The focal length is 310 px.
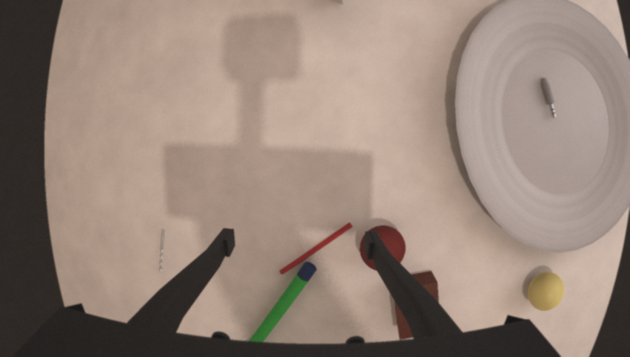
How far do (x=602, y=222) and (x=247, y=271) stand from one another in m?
0.377

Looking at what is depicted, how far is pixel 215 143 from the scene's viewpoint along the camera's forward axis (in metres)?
0.292

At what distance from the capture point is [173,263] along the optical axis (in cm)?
31.2

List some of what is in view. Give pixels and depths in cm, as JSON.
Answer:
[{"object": "plug", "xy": [548, 94], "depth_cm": 22.7}, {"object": "ball", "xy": [390, 241], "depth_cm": 23.9}, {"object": "marker", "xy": [284, 302], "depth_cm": 28.1}, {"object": "plate", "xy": [518, 132], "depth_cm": 24.3}]

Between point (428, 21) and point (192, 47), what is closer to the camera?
point (428, 21)

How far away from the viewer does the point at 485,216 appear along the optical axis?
258mm

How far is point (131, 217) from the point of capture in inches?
12.48

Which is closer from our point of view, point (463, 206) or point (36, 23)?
point (463, 206)

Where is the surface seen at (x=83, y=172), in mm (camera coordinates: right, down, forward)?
(-303, -7, 326)

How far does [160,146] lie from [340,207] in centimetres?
20.0

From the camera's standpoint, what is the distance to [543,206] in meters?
0.240

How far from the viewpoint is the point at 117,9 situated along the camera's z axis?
300 millimetres

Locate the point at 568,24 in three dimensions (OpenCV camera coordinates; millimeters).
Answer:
(259, -157, 212)

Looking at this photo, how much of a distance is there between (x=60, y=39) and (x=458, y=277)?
60.9 centimetres

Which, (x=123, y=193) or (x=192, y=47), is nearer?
(x=192, y=47)

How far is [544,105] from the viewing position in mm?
236

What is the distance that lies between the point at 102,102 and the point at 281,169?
24.8 cm

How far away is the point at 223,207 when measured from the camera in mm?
296
